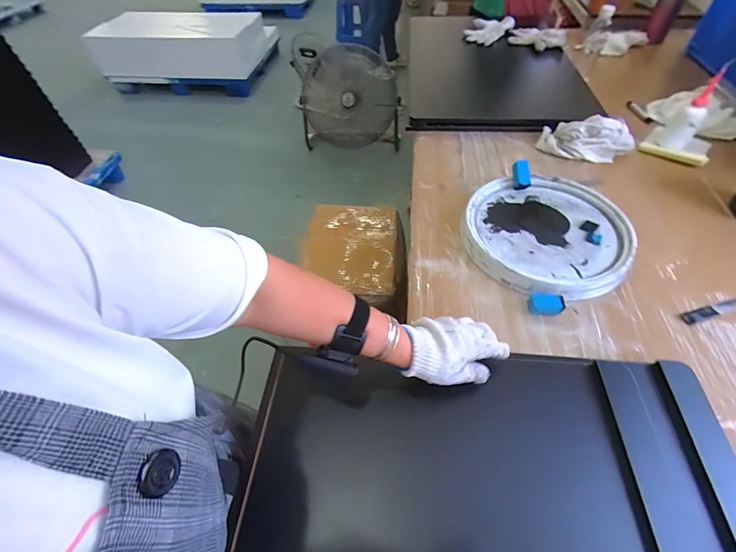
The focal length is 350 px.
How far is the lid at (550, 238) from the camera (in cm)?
66.6
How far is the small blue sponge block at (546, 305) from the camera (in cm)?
56.9
